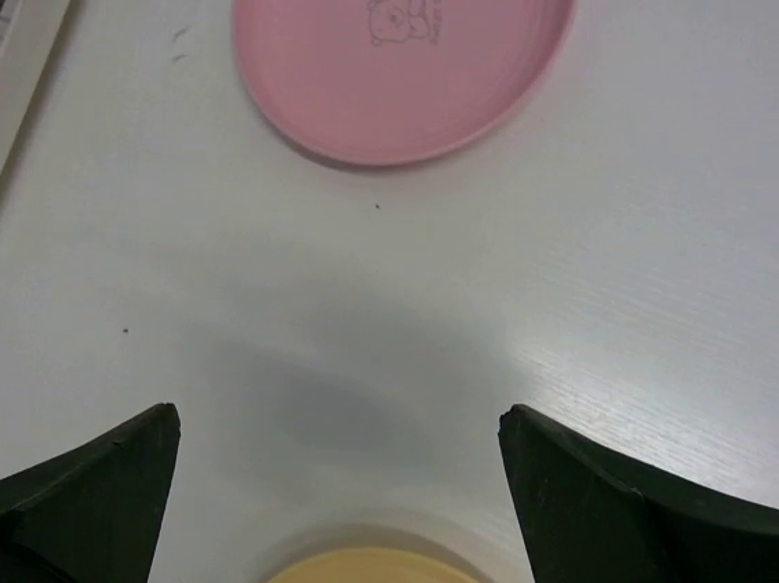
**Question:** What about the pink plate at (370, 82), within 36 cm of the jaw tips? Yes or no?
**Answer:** yes

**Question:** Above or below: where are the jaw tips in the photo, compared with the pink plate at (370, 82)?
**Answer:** below

